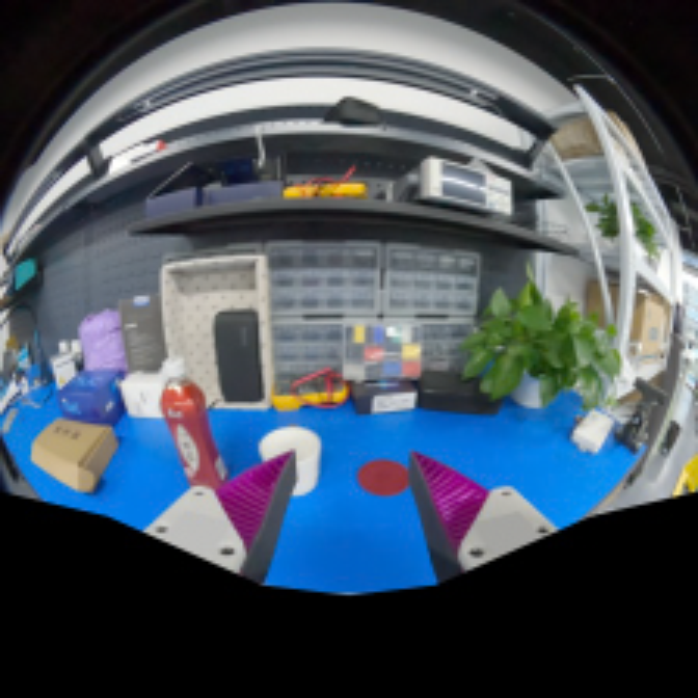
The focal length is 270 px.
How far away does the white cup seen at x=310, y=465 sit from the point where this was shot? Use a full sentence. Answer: By my estimate, the white cup seen at x=310, y=465 is 13.9 inches from the camera.
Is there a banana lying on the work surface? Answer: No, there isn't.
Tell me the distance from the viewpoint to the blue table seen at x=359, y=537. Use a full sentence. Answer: The blue table seen at x=359, y=537 appears at a camera distance of 11.7 inches.
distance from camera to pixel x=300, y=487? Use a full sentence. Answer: Relative to the camera, pixel x=300, y=487 sits at a depth of 14.2 inches.
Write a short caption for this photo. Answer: Robot gripper over a blue workbench
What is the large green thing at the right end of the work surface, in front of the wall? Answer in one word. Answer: Plant
